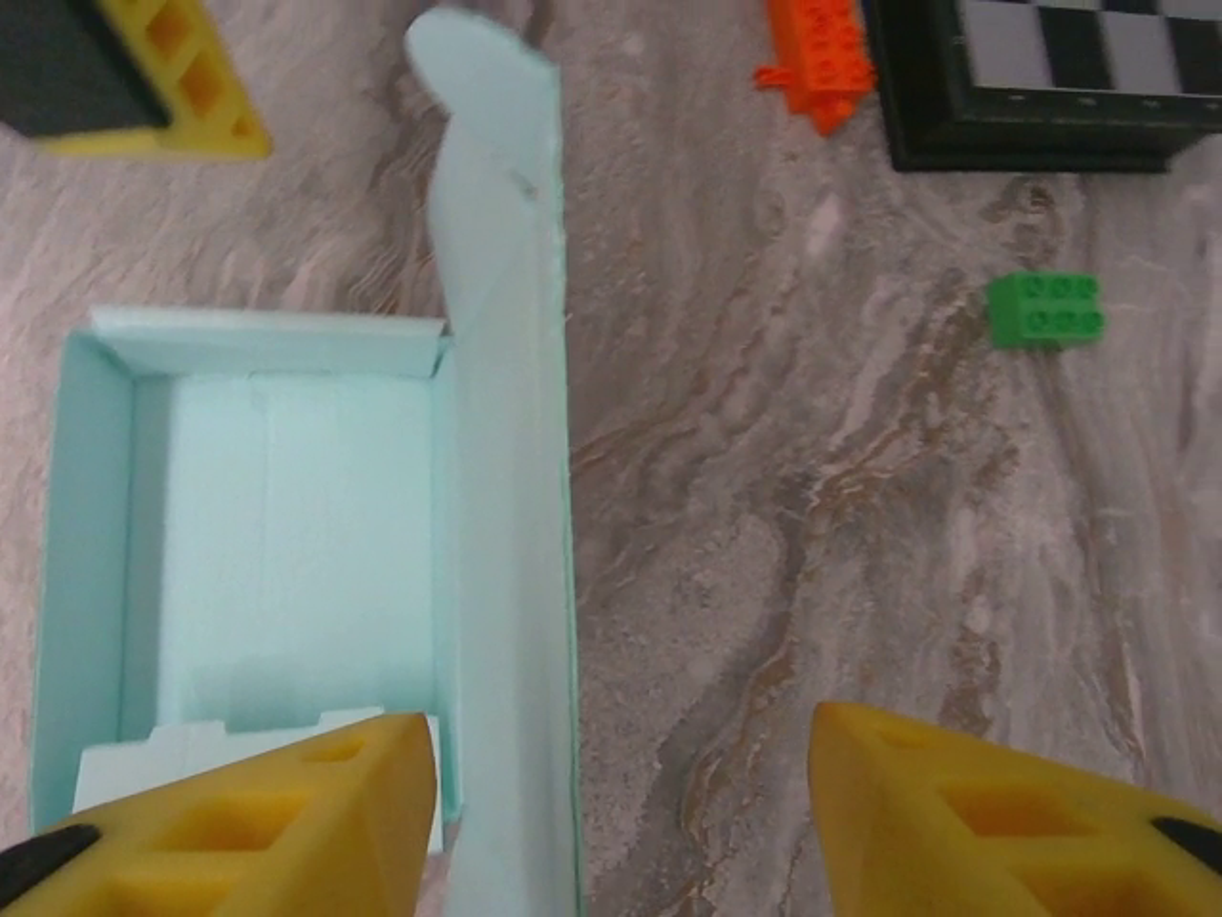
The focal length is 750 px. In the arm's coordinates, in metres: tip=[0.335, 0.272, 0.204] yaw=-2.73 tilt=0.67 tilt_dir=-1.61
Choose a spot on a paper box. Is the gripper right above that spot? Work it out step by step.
Paper box: at (289, 518)
Spot straight below the gripper: (459, 642)
Error right in the image ≈ -0.056 m
Error up in the image ≈ 0.043 m
Image right, in the arm's axes = (cos(yaw), sin(yaw)) = (cos(-2.73), sin(-2.73)) = (-0.916, -0.400)
Image up, in the arm's axes = (-sin(yaw), cos(yaw)) = (0.400, -0.916)
Move = error right · image right + error up · image up = -0.056 · (-0.916, -0.400) + 0.043 · (0.400, -0.916) = (0.068, -0.017) m
New position = tip + move = (0.335, 0.272) + (0.068, -0.017) = (0.403, 0.255) m
Distance to move = √(0.068² + (-0.017)²) = 0.070 m
Lined up (within 0.02 m)? 0.070 ≥ 0.02, so no
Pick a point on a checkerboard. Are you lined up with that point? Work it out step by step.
Checkerboard: at (1070, 79)
Spot straight below the gripper: (459, 642)
Error right in the image ≈ 0.265 m
Error up in the image ≈ 0.238 m
Image right, in the arm's axes = (cos(yaw), sin(yaw)) = (cos(-2.73), sin(-2.73)) = (-0.916, -0.400)
Image up, in the arm's axes = (-sin(yaw), cos(yaw)) = (0.400, -0.916)
Move = error right · image right + error up · image up = 0.265 · (-0.916, -0.400) + 0.238 · (0.400, -0.916) = (-0.148, -0.324) m
New position = tip + move = (0.335, 0.272) + (-0.148, -0.324) = (0.187, -0.052) m
Distance to move = √((-0.148)² + (-0.324)²) = 0.356 m
Lined up (within 0.02 m)? 0.356 ≥ 0.02, so no
